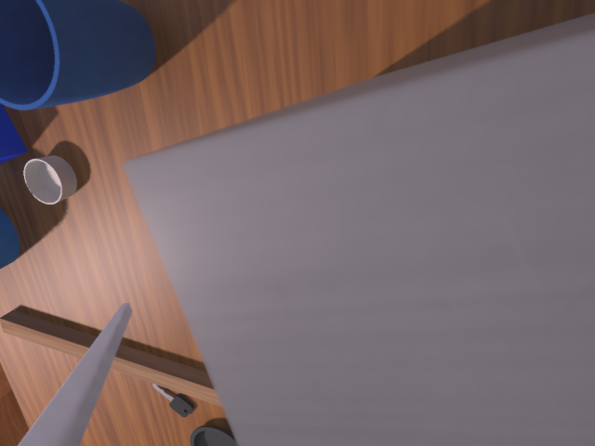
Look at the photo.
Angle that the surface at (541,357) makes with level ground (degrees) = 0
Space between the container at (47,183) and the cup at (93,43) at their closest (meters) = 0.08
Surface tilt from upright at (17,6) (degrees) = 3
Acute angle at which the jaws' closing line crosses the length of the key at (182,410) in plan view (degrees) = 35
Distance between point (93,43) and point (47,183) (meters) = 0.17
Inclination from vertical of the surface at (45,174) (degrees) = 90
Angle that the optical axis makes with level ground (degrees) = 62
